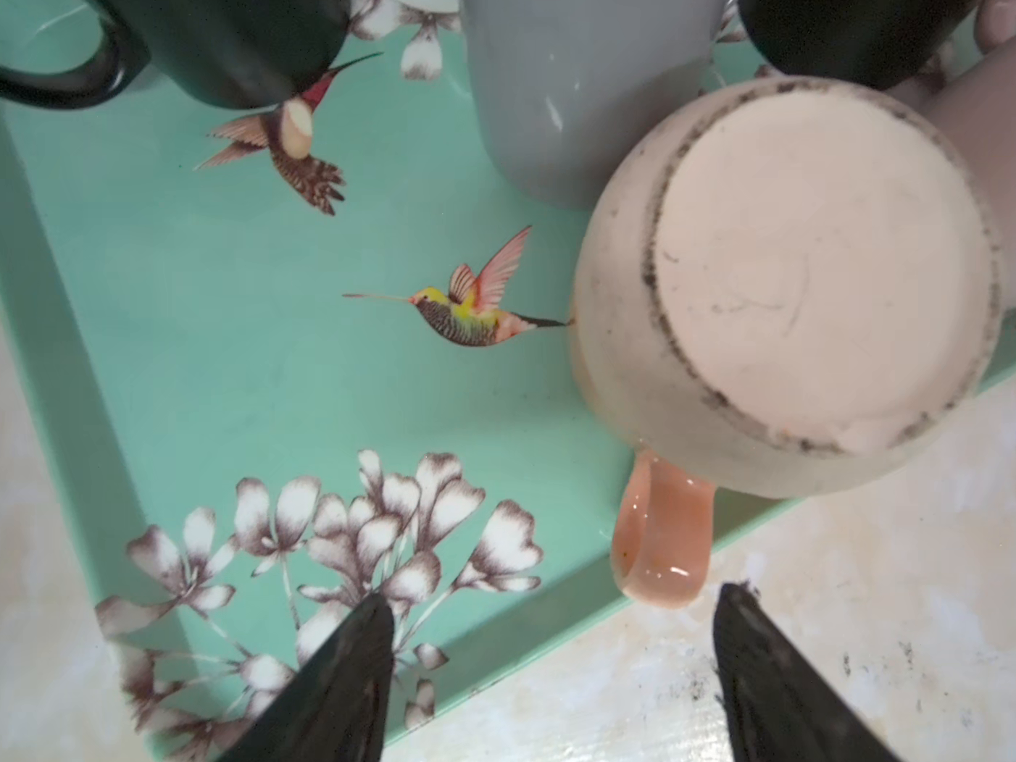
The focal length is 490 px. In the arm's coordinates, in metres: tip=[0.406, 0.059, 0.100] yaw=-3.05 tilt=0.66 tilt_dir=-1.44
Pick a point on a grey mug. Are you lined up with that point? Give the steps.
Grey mug: at (589, 60)
Going straight down, the gripper lands at: (552, 534)
Gap right in the picture: about 0.011 m
Gap up in the picture: about 0.118 m
Picture right, in the arm's axes = (cos(yaw), sin(yaw)) = (cos(-3.05), sin(-3.05)) = (-0.996, -0.091)
Picture up, in the arm's axes = (-sin(yaw), cos(yaw)) = (0.091, -0.996)
Move = gap right * picture right + gap up * picture up = 0.011 * (-0.996, -0.091) + 0.118 * (0.091, -0.996) = (0.000, -0.119) m
New position = tip + move = (0.406, 0.059) + (0.000, -0.119) = (0.406, -0.060) m
Distance to move = sqrt(0.000^2 + (-0.119)^2) = 0.119 m
Lined up (within 0.02 m)? 0.119 >= 0.02, so no
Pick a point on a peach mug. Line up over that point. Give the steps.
Peach mug: at (794, 277)
Going straight down, the gripper lands at: (552, 534)
Gap right in the picture: about 0.047 m
Gap up in the picture: about 0.059 m
Picture right, in the arm's axes = (cos(yaw), sin(yaw)) = (cos(-3.05), sin(-3.05)) = (-0.996, -0.091)
Picture up, in the arm's axes = (-sin(yaw), cos(yaw)) = (0.091, -0.996)
Move = gap right * picture right + gap up * picture up = 0.047 * (-0.996, -0.091) + 0.059 * (0.091, -0.996) = (-0.041, -0.063) m
New position = tip + move = (0.406, 0.059) + (-0.041, -0.063) = (0.365, -0.004) m
Distance to move = sqrt((-0.041)^2 + (-0.063)^2) = 0.075 m
Lined up already (within 0.02 m)? 0.075 >= 0.02, so no
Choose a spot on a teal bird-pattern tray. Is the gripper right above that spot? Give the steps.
Teal bird-pattern tray: at (213, 263)
Going straight down, the gripper lands at: (552, 534)
Gap right in the picture: about -0.132 m
Gap up in the picture: about 0.095 m
Picture right, in the arm's axes = (cos(yaw), sin(yaw)) = (cos(-3.05), sin(-3.05)) = (-0.996, -0.091)
Picture up, in the arm's axes = (-sin(yaw), cos(yaw)) = (0.091, -0.996)
Move = gap right * picture right + gap up * picture up = -0.132 * (-0.996, -0.091) + 0.095 * (0.091, -0.996) = (0.140, -0.083) m
New position = tip + move = (0.406, 0.059) + (0.140, -0.083) = (0.546, -0.024) m
Distance to move = sqrt(0.140^2 + (-0.083)^2) = 0.163 m
Lined up (within 0.02 m)? 0.163 >= 0.02, so no
